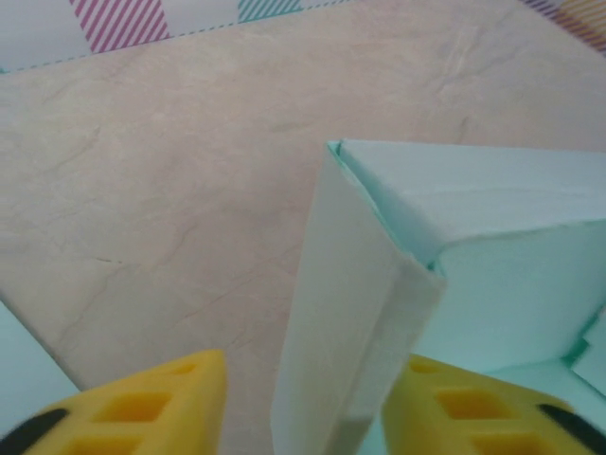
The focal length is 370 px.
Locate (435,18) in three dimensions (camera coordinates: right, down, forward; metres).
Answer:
(0.177, -0.270, 0.474)

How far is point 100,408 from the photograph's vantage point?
0.064 metres

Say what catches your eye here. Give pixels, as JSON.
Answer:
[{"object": "box", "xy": [341, 314]}]

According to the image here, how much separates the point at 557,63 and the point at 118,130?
491mm

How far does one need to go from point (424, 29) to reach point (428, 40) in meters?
0.024

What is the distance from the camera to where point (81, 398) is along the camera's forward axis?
0.067 metres

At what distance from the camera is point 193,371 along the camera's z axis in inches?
3.07

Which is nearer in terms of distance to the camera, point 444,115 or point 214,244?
point 214,244

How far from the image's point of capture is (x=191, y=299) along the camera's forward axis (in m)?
0.252

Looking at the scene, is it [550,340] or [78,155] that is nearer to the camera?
[550,340]

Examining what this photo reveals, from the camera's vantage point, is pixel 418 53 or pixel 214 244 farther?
pixel 418 53

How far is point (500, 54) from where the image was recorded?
438 millimetres

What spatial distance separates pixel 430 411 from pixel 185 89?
14.86 inches

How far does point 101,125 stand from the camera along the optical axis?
0.338 metres

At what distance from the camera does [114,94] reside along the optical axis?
0.361 m

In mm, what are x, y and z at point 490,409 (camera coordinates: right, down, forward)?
(35, 33, 67)

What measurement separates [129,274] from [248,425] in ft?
0.425

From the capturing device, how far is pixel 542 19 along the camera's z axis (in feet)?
1.600
